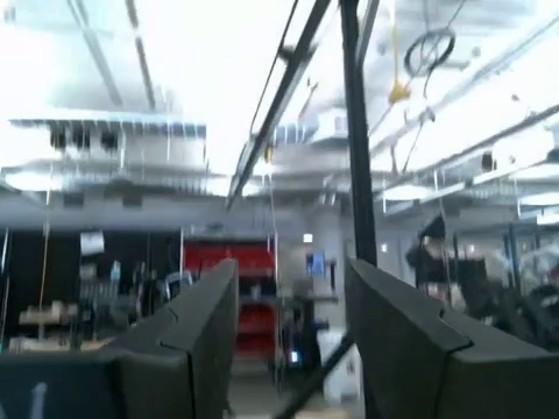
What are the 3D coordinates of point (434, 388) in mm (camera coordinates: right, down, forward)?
(26, 30, 64)

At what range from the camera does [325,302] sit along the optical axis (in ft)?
13.905

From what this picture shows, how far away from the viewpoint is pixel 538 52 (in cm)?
336.9

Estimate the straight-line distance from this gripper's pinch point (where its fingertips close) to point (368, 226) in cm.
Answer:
75.5

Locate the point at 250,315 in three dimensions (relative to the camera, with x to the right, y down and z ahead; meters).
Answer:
(-0.330, 1.216, 4.280)

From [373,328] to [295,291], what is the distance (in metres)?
4.423

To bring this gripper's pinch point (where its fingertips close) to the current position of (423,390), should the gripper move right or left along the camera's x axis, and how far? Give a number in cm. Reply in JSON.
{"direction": "right", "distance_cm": 2.1}

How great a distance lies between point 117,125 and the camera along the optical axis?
3725 millimetres

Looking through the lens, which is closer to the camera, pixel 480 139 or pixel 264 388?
pixel 264 388

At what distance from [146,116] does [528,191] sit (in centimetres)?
493.0

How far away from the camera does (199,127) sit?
386.3cm

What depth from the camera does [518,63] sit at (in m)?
3.479

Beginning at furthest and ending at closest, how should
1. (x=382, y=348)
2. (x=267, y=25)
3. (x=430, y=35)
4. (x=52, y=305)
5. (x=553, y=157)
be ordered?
(x=553, y=157) > (x=52, y=305) > (x=430, y=35) > (x=267, y=25) > (x=382, y=348)

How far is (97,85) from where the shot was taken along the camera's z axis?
10.721 ft

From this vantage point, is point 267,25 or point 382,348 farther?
point 267,25

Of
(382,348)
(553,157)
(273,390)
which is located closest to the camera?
(382,348)

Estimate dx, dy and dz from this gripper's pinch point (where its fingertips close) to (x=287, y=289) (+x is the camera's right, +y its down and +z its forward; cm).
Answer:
(7.9, 91.6, 431.8)

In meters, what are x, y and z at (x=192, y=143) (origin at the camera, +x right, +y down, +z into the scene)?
(-0.957, -0.722, 4.110)

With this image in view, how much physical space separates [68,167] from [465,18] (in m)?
4.291

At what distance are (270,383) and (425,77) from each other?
3.394m

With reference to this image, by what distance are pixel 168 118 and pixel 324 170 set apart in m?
2.105

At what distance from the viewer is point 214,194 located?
502.6 centimetres

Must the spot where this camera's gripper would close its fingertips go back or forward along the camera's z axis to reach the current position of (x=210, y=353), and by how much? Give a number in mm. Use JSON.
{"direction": "back", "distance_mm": 41}

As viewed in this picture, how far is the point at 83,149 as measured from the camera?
4.040 metres

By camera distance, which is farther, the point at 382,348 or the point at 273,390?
the point at 273,390

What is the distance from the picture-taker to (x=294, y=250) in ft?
15.285

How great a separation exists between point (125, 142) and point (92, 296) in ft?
6.032
